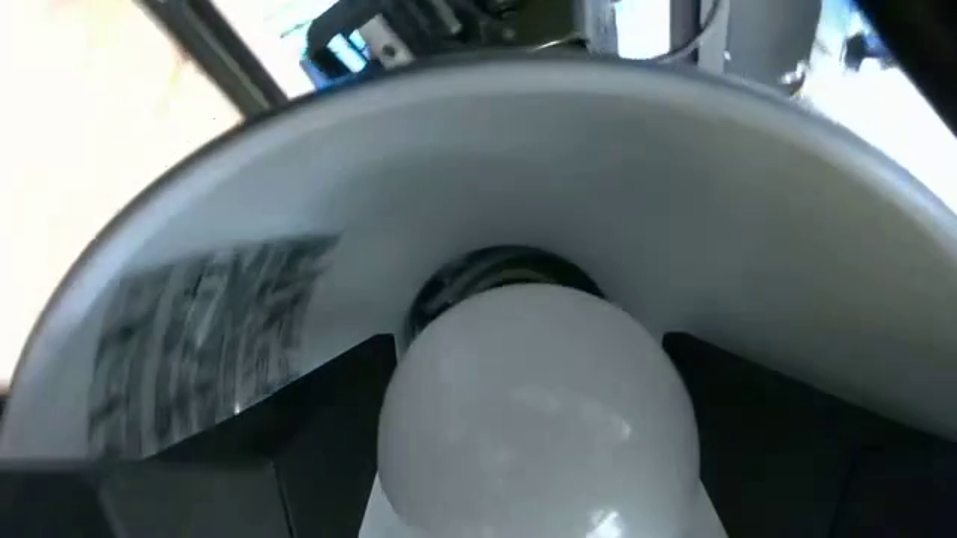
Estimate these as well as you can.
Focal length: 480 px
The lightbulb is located 3.3 cm from the end effector's fingertips.
